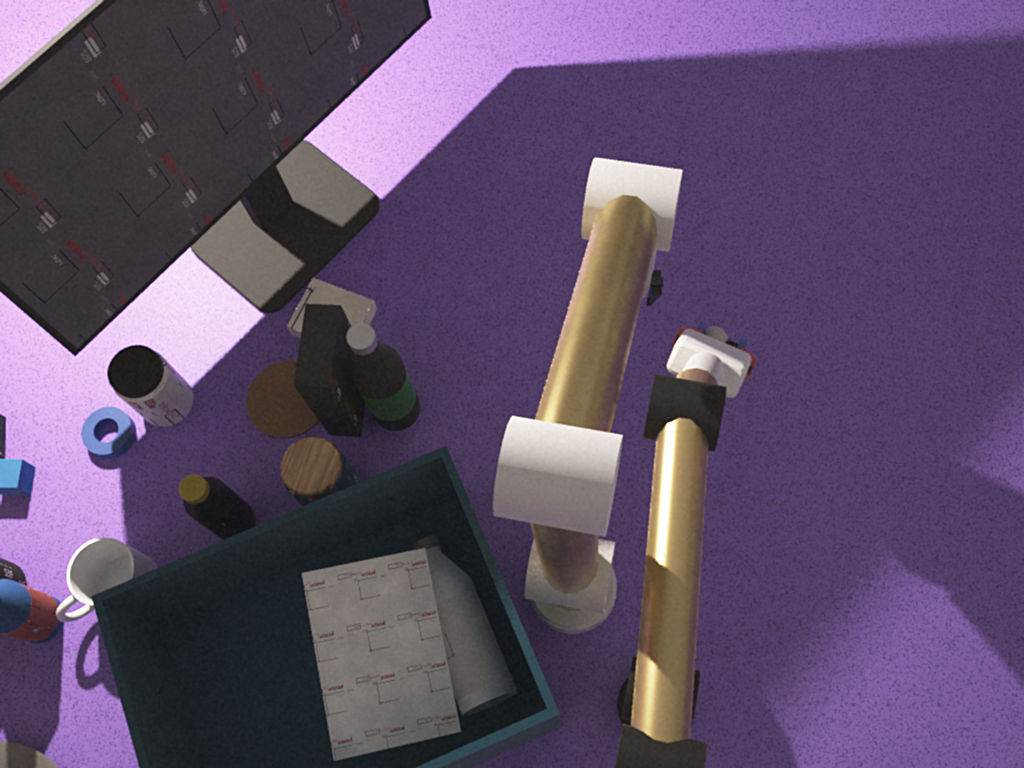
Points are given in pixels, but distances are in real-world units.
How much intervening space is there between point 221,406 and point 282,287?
173 mm

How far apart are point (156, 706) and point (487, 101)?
882 millimetres

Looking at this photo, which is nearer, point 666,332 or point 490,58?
point 666,332

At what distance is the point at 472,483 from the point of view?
1365 mm

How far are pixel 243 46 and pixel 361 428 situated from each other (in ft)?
1.53

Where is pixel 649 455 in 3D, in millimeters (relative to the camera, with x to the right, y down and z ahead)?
(166, 86, 1362)

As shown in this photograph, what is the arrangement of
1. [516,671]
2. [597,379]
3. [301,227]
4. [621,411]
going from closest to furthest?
[597,379], [516,671], [621,411], [301,227]

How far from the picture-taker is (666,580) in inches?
37.14

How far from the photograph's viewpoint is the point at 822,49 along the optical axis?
154.6 centimetres

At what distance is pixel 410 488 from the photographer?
125.5 centimetres

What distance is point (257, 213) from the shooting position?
1.45m

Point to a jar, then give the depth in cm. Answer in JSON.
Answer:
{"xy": [150, 385], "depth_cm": 131.4}

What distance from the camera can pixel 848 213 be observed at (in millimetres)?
1457

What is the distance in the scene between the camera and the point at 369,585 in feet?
4.07

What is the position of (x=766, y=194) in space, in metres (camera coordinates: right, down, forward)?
(0.332, -0.247, 1.474)

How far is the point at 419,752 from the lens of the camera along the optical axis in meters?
1.26

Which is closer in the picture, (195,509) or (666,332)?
(195,509)

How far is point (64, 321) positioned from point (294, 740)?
0.54 metres

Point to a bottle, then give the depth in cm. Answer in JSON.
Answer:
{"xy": [216, 506], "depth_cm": 125.1}
